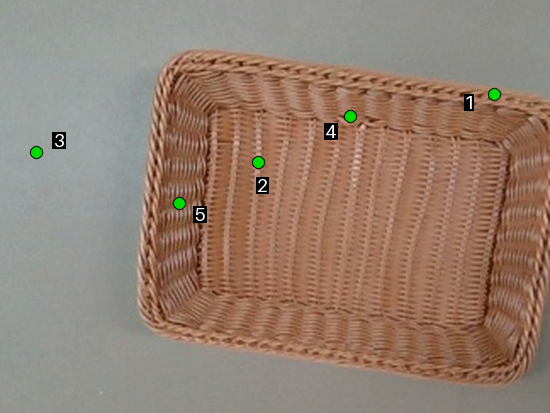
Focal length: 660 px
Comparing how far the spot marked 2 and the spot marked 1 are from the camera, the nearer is the spot marked 1.
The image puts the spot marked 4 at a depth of 0.595 m.
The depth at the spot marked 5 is 0.601 m.
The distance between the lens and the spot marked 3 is 0.655 m.
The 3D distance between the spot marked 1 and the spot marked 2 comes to 0.219 m.
